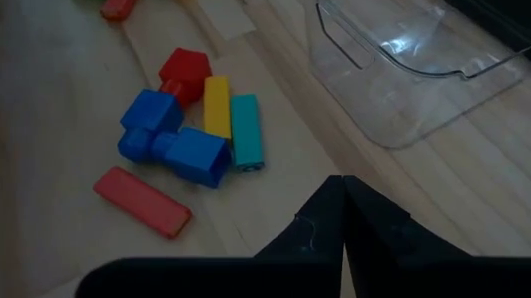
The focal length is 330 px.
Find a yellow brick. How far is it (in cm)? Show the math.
Location: (217, 85)
Opposite edges: (204, 108), (229, 107)
Size in the image = sqrt((229 - 204)**2 + (108 - 107)**2) = 25 px
Real size ~ 2.3 cm
Depth = focal length * real size / size in the image = 330 * 2.3 / 25 = 30.4 cm
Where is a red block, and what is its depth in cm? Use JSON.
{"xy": [120, 187], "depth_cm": 24.7}
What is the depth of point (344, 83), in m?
0.343
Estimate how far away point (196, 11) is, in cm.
39.9
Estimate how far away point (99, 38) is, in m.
0.363
